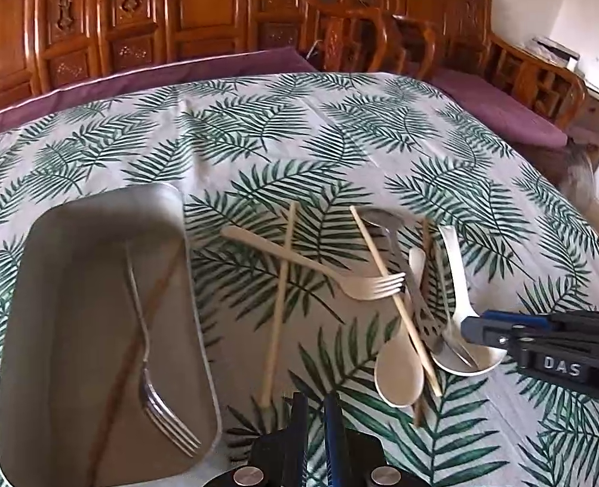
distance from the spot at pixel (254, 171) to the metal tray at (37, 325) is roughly 253 mm
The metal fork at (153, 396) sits 196 mm from the camera.
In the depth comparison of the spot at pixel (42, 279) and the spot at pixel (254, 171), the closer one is the spot at pixel (42, 279).
